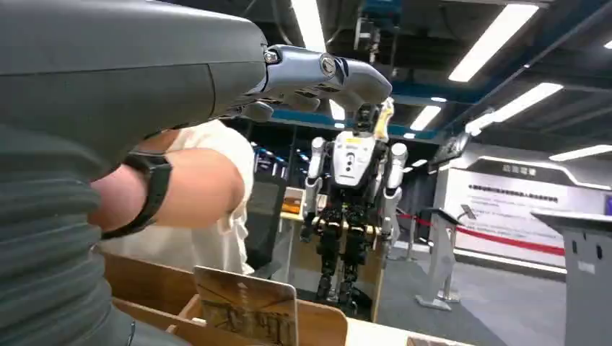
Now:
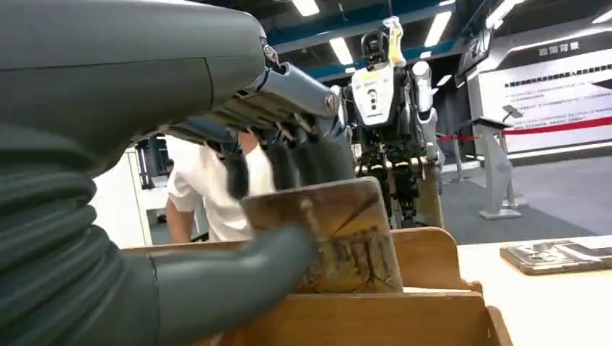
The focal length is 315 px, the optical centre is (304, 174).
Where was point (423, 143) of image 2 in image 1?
[383, 215]
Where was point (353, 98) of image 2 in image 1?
[333, 155]
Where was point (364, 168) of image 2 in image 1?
[322, 221]
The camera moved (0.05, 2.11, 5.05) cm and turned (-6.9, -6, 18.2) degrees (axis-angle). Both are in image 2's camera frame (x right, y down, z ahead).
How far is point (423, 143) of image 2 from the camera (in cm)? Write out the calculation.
Match in image 1: (383, 215)
Lens distortion: small
Corrected for the turn = (383, 215) rotated by (6.9, 6, -18.2) degrees = (421, 145)
Disparity in x = 421 - 423 = -2 px, too small to triangulate
Depth by eye ≈ 196.4 cm
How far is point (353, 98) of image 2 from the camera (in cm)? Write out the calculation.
Match in image 1: (333, 155)
Lens distortion: small
Corrected for the turn = (333, 155) rotated by (6.9, 6, -18.2) degrees = (353, 103)
Disparity in y = 103 - 98 = 5 px, too small to triangulate
Depth by eye ≈ 202.1 cm
